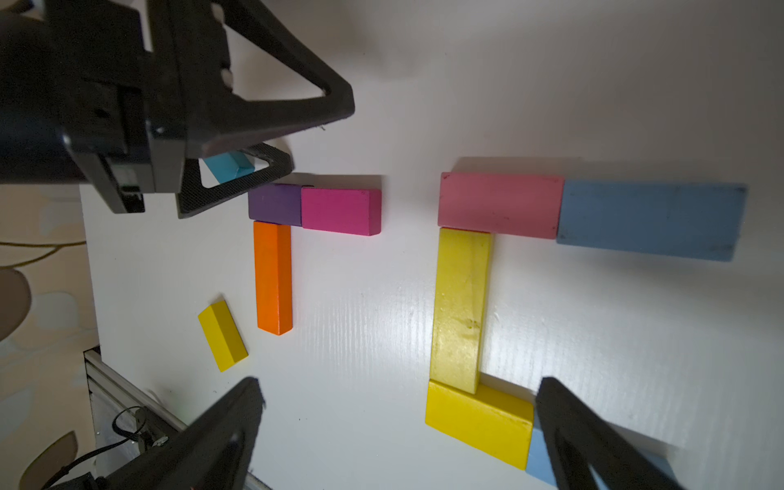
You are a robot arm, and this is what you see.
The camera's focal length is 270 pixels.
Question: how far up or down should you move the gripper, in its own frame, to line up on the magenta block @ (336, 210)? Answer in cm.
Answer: Go 2.5 centimeters up.

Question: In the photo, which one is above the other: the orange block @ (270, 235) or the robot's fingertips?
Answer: The orange block @ (270, 235) appears above the robot's fingertips in the photo.

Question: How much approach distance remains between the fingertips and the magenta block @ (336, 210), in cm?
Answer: 10.9 centimeters.

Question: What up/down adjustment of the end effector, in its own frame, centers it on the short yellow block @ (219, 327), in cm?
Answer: It's 9.7 centimeters down.

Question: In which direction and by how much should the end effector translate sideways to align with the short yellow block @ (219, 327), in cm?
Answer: Looks like 16.8 centimeters to the left.

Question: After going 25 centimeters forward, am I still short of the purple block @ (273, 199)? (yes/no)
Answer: No.

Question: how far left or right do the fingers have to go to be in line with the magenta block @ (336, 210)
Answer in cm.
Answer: Around 3.9 centimeters to the left.

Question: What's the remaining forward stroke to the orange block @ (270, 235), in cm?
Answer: About 13.3 centimeters.

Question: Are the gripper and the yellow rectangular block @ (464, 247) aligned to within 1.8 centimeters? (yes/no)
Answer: No.

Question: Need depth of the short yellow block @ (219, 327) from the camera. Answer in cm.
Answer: Estimated at 26.2 centimeters.

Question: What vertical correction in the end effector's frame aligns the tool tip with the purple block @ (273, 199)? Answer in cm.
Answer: You'd move 2.2 centimeters up.

